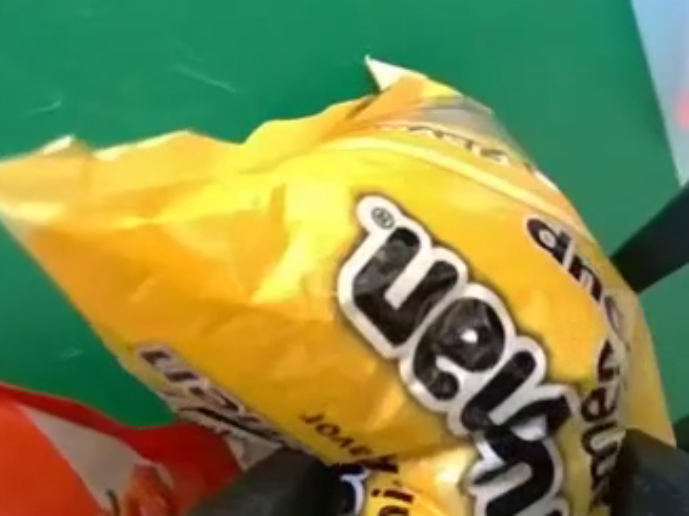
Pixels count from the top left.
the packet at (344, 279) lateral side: left
